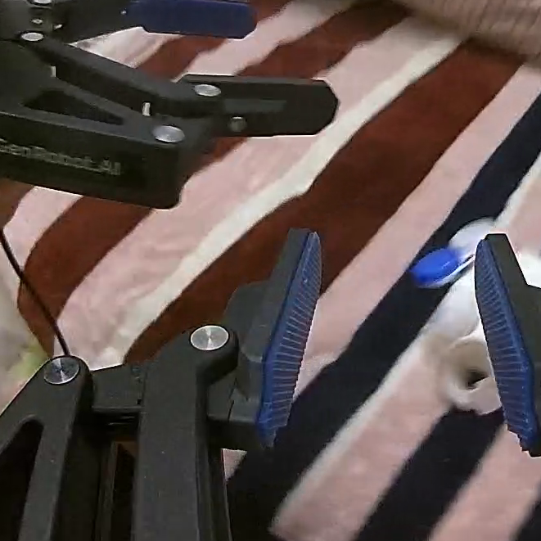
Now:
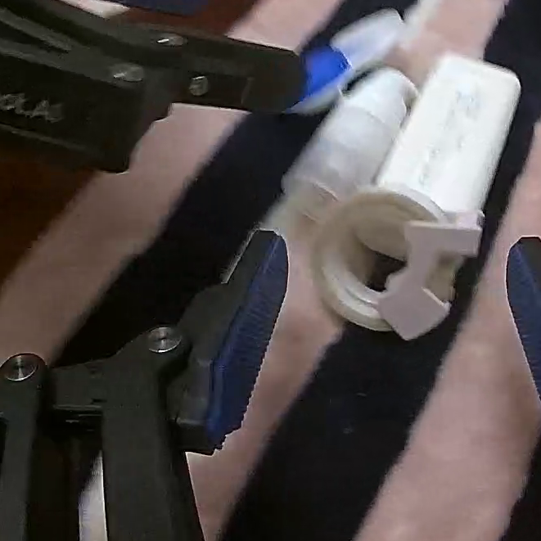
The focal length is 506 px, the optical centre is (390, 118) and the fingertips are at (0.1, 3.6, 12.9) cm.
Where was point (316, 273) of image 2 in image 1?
[438, 378]
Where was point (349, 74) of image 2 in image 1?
[460, 267]
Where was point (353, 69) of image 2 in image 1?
[463, 263]
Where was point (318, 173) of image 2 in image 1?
[439, 324]
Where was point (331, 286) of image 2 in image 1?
[446, 387]
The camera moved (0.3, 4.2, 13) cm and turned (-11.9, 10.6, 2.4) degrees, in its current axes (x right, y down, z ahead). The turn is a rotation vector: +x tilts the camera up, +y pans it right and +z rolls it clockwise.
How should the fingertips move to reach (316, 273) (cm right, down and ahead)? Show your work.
Same point in image 1: (438, 378)
Lens distortion: too large to triangulate
Depth by eye ≈ 14.3 cm
Right of the camera ≈ -2.2 cm
Down from the camera ≈ 4.6 cm
Offset = (right, down, depth) - fingertips = (-2.2, 4.6, 14.3) - (0.1, 3.6, 12.9) = (-2.3, 1.0, 1.4) cm
Between the fingers? maybe
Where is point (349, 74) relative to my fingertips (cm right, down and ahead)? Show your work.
Same point in image 1: (460, 267)
Lens distortion: too large to triangulate
Depth by eye ≈ 18.1 cm
Right of the camera = (x - centre x) * depth / focal length = (349 - 390) * 18.1 / 506 = -1.5 cm
Down from the camera = (y - centre y) * depth / focal length = (74 - 118) * 18.1 / 506 = -1.6 cm
Offset = (right, down, depth) - fingertips = (-1.5, -1.6, 18.1) - (0.1, 3.6, 12.9) = (-1.6, -5.2, 5.2) cm
Between the fingers? no
